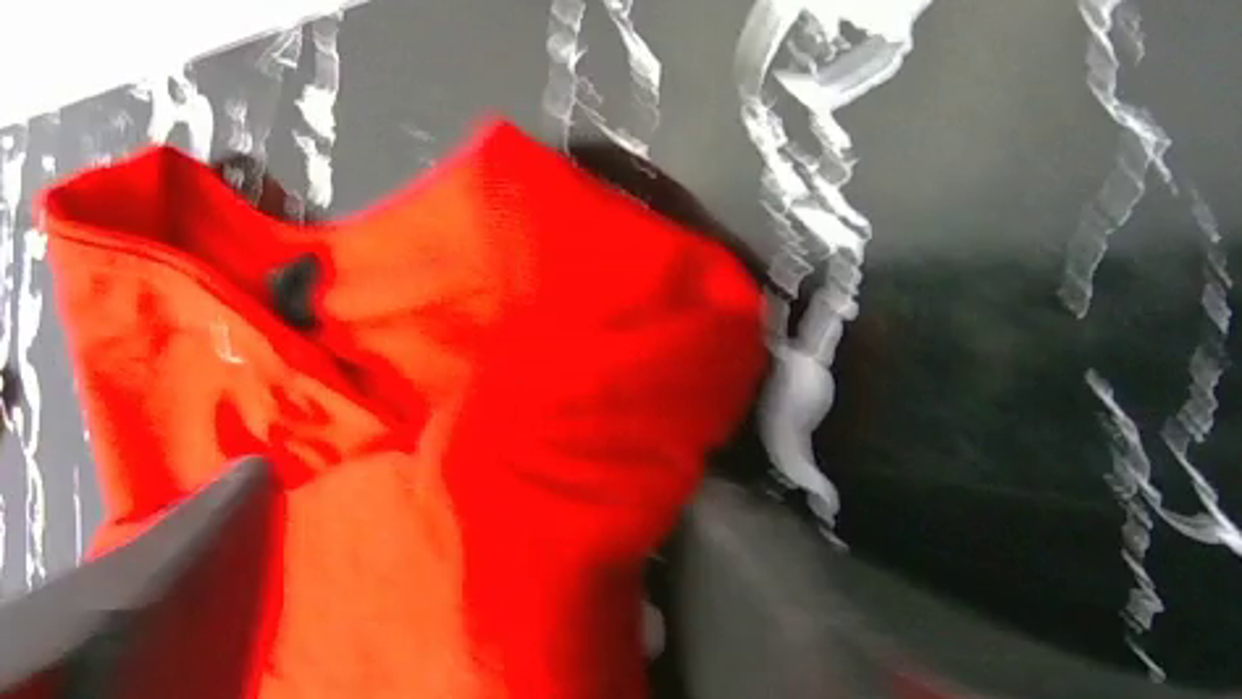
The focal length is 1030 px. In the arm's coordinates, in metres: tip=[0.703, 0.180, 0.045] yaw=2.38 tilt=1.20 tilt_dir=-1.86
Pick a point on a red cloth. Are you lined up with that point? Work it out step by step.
Red cloth: at (521, 369)
Where the gripper would land if it went straight down: (608, 477)
Error right in the image ≈ 0.017 m, after correcting for the viewing angle (in raw pixels, the point is left of the landing spot)
Error up in the image ≈ 0.015 m
Image right, in the arm's axes = (cos(yaw), sin(yaw)) = (cos(2.38), sin(2.38)) = (-0.724, 0.690)
Image up, in the arm's axes = (-sin(yaw), cos(yaw)) = (-0.690, -0.724)
Move = error right × image right + error up × image up = 0.017 × (-0.724, 0.690) + 0.015 × (-0.690, -0.724) = (-0.023, 0.001) m
Target = tip + move = (0.703, 0.180) + (-0.023, 0.001) = (0.680, 0.181) m
Distance to move = √((-0.023)² + 0.001²) = 0.023 m
Lined up (within 0.02 m)? 0.023 ≥ 0.02, so no
